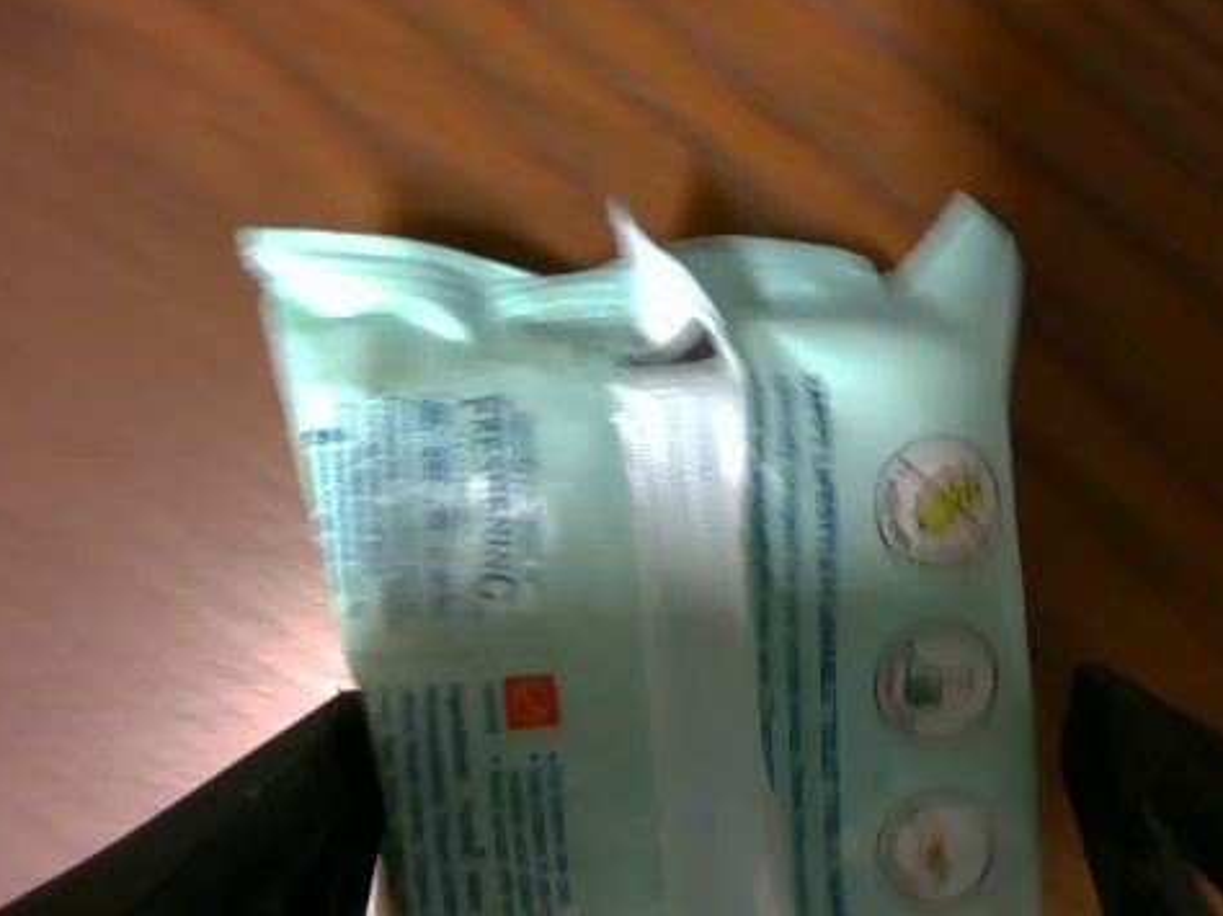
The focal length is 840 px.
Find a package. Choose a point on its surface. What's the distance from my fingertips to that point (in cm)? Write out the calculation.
Where the fingertips would meet: pixel (702, 755), depth ≈ 9.5 cm
Package: pixel (656, 455), depth ≈ 8.3 cm
Forward = object depth − fingertip depth = 8.3 − 9.5 = -1.2 cm
Right of the fingertips ≈ -0.5 cm
Down from the fingertips ≈ -3.4 cm
Straight-line distance = √(forward² + right² + down²) = √((-1.2)² + (-0.5)² + (-3.4)²) = 3.6 cm
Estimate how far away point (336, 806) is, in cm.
7.2
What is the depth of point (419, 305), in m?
0.089
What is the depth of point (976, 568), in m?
0.086
